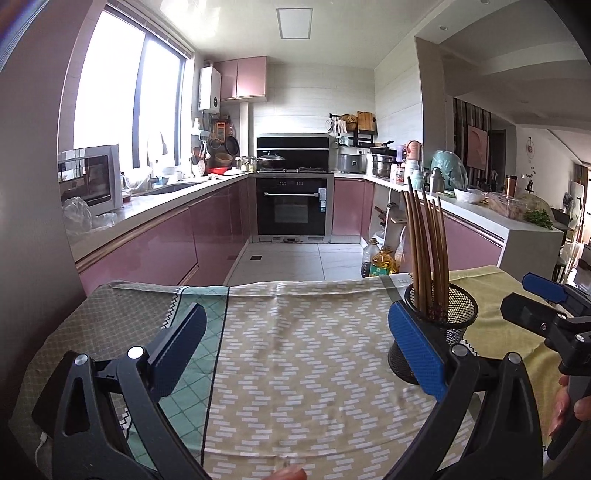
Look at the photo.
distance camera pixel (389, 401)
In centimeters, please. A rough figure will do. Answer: 18 centimeters
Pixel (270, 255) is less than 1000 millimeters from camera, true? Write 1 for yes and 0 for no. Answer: 0
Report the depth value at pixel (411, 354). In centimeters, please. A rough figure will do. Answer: 8 centimeters
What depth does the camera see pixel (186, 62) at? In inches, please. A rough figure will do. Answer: 65 inches
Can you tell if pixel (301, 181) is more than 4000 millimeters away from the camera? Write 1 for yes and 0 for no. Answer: 0
